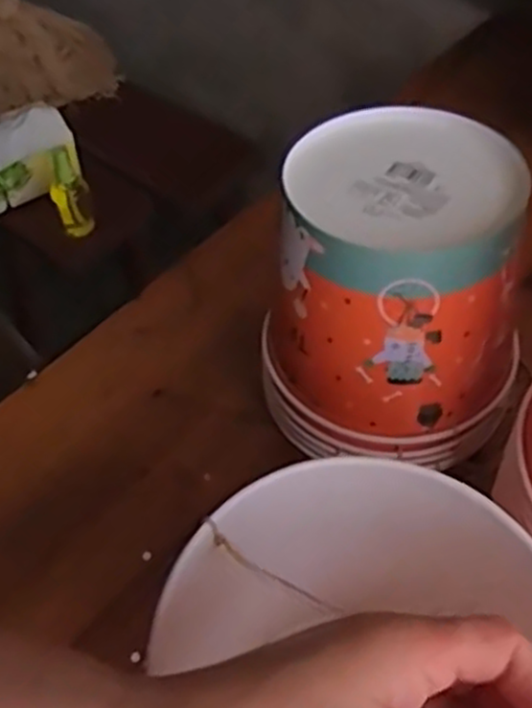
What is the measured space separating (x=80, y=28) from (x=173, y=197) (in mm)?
341

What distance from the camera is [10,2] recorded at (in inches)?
41.82

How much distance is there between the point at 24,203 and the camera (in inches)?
38.41

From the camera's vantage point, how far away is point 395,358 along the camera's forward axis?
1.364 feet

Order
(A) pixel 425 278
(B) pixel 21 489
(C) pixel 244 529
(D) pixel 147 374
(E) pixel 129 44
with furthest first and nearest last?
(E) pixel 129 44 > (D) pixel 147 374 > (B) pixel 21 489 > (A) pixel 425 278 > (C) pixel 244 529

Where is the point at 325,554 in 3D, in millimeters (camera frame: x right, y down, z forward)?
(25, 86, 341)

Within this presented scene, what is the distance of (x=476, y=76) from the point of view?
2.559 ft

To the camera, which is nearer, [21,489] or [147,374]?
[21,489]

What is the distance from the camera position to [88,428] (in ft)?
1.697

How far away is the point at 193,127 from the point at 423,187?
2.156 feet

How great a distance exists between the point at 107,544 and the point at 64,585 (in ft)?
0.113

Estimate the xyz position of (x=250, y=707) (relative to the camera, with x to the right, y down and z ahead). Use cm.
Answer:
(-0.5, 10.1, 22.8)

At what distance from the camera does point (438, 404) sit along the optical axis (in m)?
0.444

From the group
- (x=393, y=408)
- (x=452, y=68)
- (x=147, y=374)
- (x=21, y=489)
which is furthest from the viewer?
(x=452, y=68)

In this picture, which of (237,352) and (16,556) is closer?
(16,556)

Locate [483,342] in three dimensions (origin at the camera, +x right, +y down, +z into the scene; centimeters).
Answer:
(11.9, -0.7, 42.6)

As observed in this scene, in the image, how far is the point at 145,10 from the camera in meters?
1.339

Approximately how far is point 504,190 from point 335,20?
73.3 centimetres

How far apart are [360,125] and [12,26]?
834 mm

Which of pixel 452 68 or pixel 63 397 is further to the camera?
pixel 452 68

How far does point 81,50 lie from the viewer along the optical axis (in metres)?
1.122

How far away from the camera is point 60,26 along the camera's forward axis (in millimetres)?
1101

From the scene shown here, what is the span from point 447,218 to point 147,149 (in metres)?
0.702
